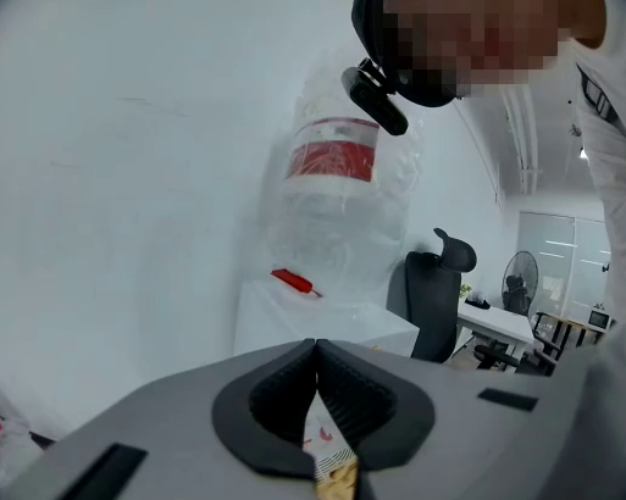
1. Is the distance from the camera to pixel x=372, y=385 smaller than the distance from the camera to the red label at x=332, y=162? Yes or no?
yes
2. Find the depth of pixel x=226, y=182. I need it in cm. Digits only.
36.1
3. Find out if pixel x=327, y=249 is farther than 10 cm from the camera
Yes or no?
yes
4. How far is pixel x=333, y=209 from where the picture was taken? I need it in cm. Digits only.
25.0
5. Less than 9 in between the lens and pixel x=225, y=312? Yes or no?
no
